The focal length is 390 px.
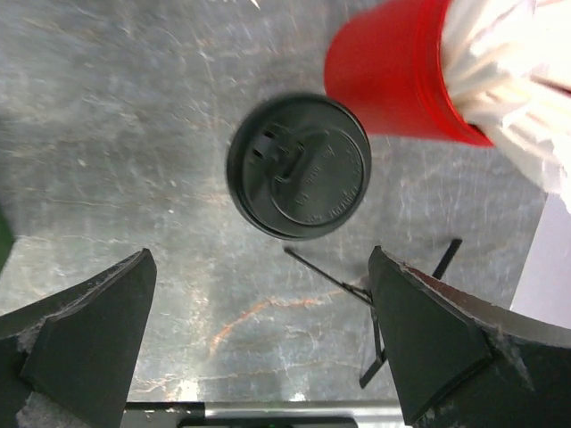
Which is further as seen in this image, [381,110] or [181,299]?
[181,299]

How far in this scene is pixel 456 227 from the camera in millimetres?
411

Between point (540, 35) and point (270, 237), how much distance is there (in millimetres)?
244

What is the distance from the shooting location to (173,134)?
0.312m

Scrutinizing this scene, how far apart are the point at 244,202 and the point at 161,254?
14.1 cm

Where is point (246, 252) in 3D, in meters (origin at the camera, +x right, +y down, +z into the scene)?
(-0.036, 0.036, 0.355)

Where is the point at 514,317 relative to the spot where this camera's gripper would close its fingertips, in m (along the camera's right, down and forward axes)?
(0.060, 0.006, -0.062)

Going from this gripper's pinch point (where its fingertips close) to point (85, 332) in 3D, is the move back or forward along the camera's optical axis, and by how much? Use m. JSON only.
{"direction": "back", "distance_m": 0.059}

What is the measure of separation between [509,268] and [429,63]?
1.099 ft

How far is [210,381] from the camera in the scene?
379 millimetres

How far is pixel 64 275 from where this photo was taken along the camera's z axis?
316 millimetres

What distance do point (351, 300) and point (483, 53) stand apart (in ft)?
0.909

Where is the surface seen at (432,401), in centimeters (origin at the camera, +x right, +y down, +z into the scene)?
(3.6, 4.7, 9.7)

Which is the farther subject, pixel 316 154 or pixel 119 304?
pixel 316 154

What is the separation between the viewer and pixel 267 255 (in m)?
0.361

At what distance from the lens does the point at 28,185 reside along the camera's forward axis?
29.2 centimetres

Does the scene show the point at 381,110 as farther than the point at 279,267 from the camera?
No

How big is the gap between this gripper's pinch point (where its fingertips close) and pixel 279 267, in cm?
22.2

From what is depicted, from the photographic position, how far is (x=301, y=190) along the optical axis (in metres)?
0.233

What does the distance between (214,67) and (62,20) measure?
114mm

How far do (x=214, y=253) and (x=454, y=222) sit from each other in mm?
249

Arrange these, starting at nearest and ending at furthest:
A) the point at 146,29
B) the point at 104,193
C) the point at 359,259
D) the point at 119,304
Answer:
the point at 119,304, the point at 146,29, the point at 104,193, the point at 359,259

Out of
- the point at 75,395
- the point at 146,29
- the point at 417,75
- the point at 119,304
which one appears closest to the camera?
the point at 75,395

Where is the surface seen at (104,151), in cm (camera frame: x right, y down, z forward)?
(-14.5, -5.0, 30.1)

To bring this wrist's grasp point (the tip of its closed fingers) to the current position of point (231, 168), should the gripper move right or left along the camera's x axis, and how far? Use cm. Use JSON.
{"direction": "left", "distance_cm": 2.3}

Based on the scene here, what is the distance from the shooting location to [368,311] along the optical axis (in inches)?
16.06

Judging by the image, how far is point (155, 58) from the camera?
0.295 meters
